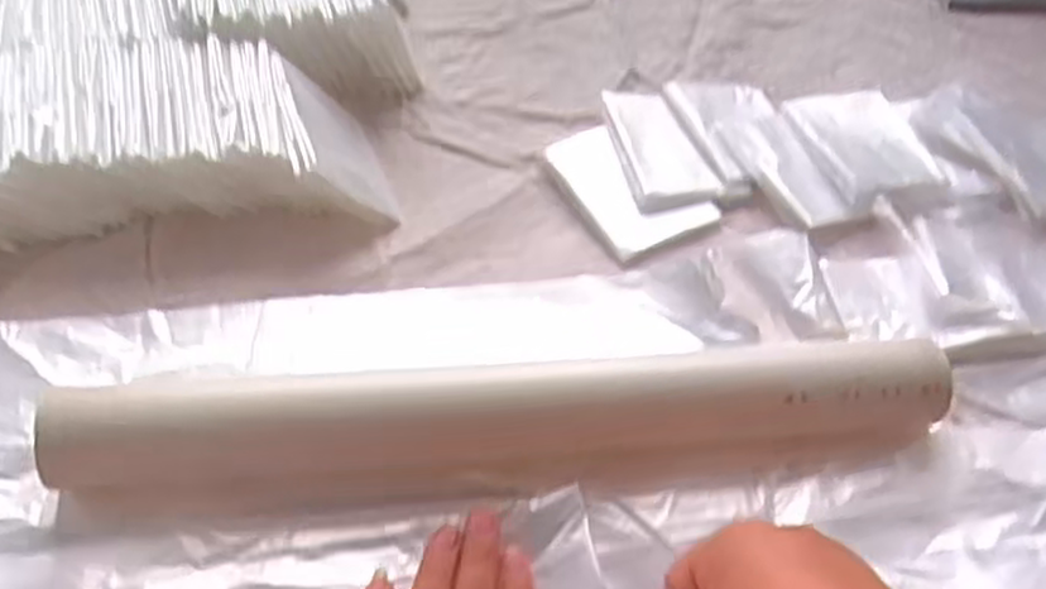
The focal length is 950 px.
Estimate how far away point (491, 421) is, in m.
0.364
